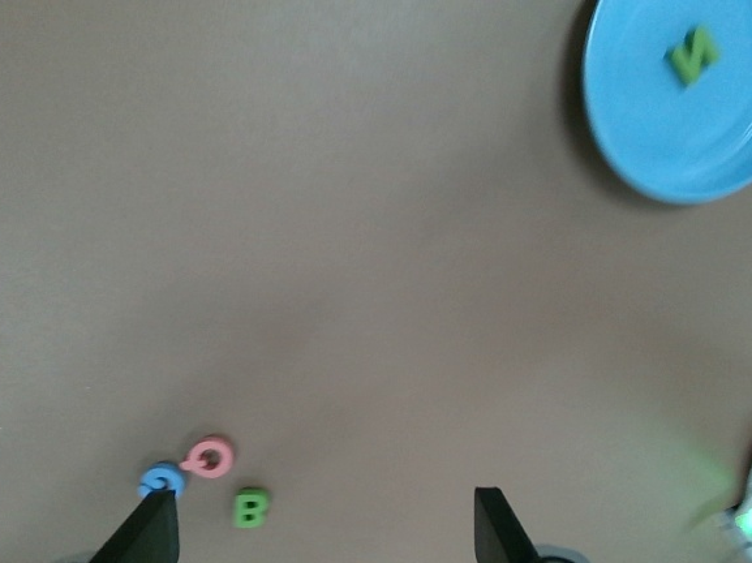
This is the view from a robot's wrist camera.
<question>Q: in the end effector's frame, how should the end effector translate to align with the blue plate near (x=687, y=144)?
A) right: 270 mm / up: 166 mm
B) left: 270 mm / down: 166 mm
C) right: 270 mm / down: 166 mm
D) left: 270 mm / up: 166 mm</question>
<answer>A)</answer>
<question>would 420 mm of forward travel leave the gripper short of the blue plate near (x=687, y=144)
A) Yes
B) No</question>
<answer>B)</answer>
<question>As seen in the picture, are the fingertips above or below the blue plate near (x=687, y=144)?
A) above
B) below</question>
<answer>B)</answer>
